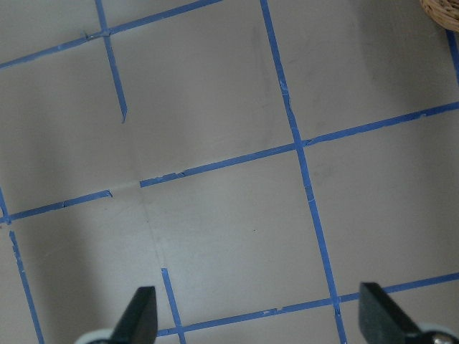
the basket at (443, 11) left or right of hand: right
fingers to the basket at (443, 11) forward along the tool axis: 10.0 in
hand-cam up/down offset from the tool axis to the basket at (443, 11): up: 8.7 in
